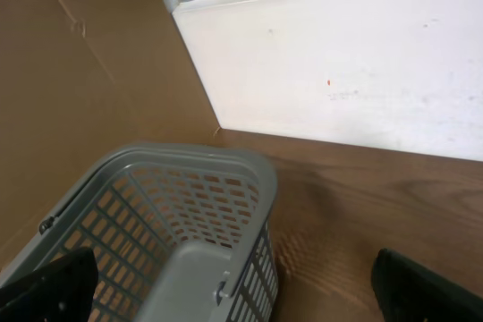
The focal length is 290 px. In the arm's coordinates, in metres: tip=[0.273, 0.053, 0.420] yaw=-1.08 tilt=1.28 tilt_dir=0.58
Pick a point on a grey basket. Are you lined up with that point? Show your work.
Grey basket: at (167, 207)
Where the gripper would land, going straight down: below the picture
Offset right in the picture: about -0.202 m
Offset up in the picture: about 0.278 m
Picture right, in the arm's axes = (cos(yaw), sin(yaw)) = (cos(-1.08), sin(-1.08)) = (0.471, -0.882)
Picture up, in the arm's axes = (-sin(yaw), cos(yaw)) = (0.882, 0.471)
Move = offset right * picture right + offset up * picture up = -0.202 * (0.471, -0.882) + 0.278 * (0.882, 0.471) = (0.150, 0.309) m
Target = tip + move = (0.273, 0.053) + (0.150, 0.309) = (0.423, 0.362) m
Length of the move = sqrt(0.150^2 + 0.309^2) = 0.343 m
Lined up (within 0.02 m)? 0.343 >= 0.02, so no
